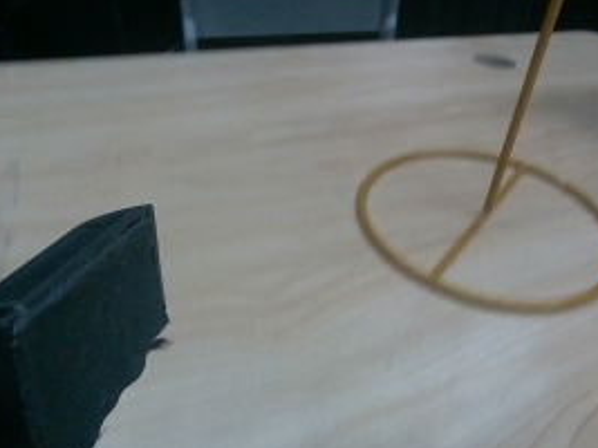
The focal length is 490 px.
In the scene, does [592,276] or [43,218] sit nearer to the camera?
[592,276]

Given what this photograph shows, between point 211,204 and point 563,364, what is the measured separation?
20.6cm

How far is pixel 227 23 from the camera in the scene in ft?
5.62

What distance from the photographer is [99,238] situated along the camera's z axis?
7.8 cm

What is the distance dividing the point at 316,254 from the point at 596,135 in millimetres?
292

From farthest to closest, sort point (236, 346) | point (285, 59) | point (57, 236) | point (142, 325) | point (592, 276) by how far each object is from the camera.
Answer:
point (285, 59) → point (57, 236) → point (592, 276) → point (236, 346) → point (142, 325)

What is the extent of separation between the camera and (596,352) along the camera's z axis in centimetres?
21.2

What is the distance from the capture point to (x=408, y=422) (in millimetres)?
186

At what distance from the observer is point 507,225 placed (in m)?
0.29

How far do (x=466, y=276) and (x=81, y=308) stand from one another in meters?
0.22

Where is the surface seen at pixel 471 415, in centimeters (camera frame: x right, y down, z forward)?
(6.8, 7.6, 18.8)

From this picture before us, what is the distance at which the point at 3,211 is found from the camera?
290 mm

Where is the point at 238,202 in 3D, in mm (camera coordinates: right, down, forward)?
(-36, -13, 302)

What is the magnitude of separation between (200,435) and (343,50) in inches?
18.15

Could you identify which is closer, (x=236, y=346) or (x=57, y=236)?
(x=236, y=346)

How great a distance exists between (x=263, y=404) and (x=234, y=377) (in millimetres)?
18

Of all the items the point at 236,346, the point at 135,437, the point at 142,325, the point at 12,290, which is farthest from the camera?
the point at 236,346

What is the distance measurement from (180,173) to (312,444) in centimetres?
20.3

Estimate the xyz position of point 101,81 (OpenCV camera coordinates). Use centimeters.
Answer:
(-17.4, -12.7, 44.6)

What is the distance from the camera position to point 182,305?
0.768 ft

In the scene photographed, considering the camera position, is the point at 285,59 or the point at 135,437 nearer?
the point at 135,437

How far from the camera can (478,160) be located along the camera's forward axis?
353 millimetres

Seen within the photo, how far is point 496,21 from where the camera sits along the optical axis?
2470mm
